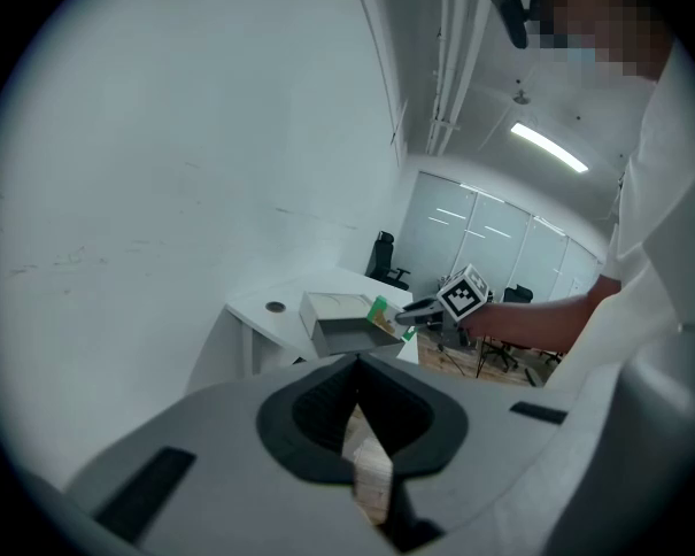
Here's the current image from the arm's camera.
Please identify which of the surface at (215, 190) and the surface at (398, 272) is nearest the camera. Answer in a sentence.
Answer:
Looking at the surface at (215, 190) and the surface at (398, 272), the camera sits closer to the surface at (215, 190).
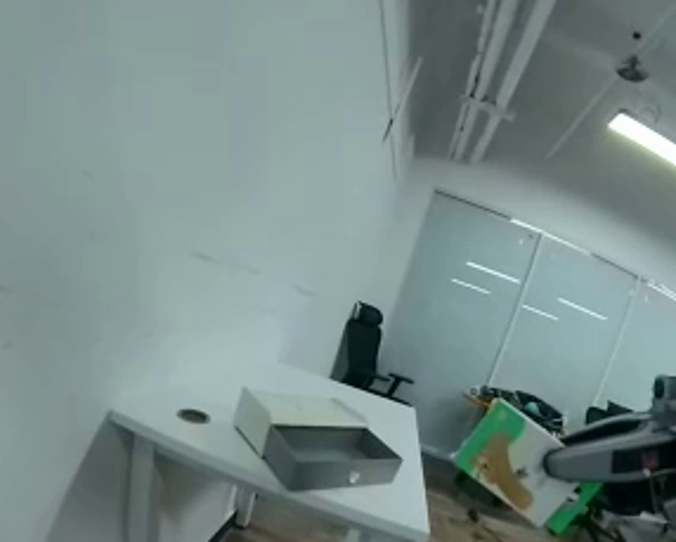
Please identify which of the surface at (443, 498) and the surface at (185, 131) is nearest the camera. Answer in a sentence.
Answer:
Looking at the surface at (443, 498) and the surface at (185, 131), the camera sits closer to the surface at (185, 131).
